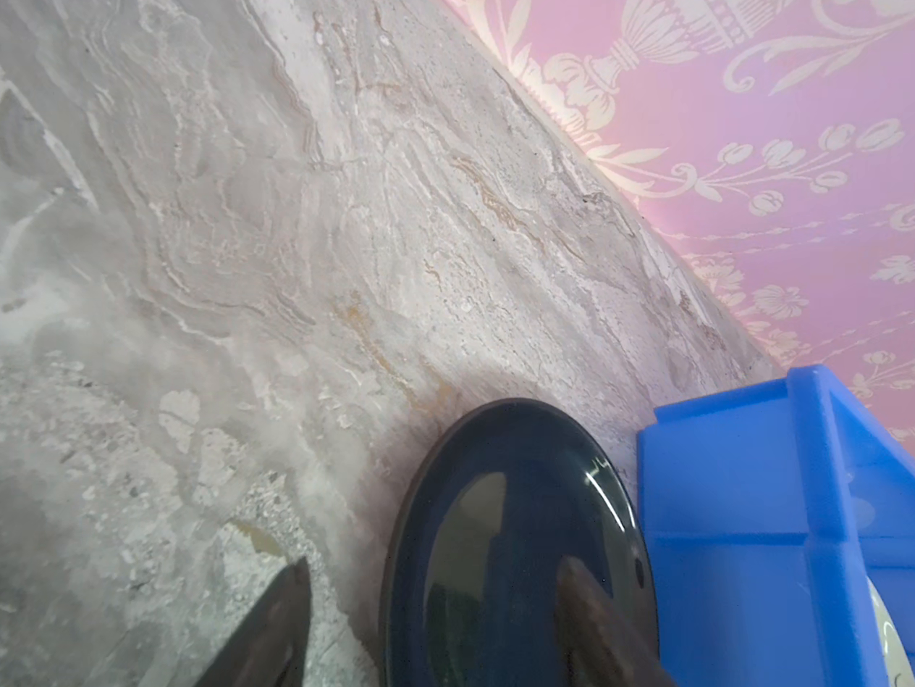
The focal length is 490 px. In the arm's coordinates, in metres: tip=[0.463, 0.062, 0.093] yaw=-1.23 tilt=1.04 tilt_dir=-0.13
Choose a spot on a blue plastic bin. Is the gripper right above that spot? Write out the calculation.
Blue plastic bin: at (789, 501)
Spot straight below the gripper: (274, 570)
Error right in the image ≈ 0.184 m
Error up in the image ≈ 0.021 m
Image right, in the arm's axes = (cos(yaw), sin(yaw)) = (cos(-1.23), sin(-1.23)) = (0.334, -0.942)
Image up, in the arm's axes = (-sin(yaw), cos(yaw)) = (0.942, 0.334)
Move = error right × image right + error up × image up = 0.184 × (0.334, -0.942) + 0.021 × (0.942, 0.334) = (0.081, -0.166) m
New position = tip + move = (0.463, 0.062) + (0.081, -0.166) = (0.544, -0.104) m
Length of the move = √(0.081² + (-0.166)²) = 0.185 m
Lined up (within 0.02 m)? 0.185 ≥ 0.02, so no
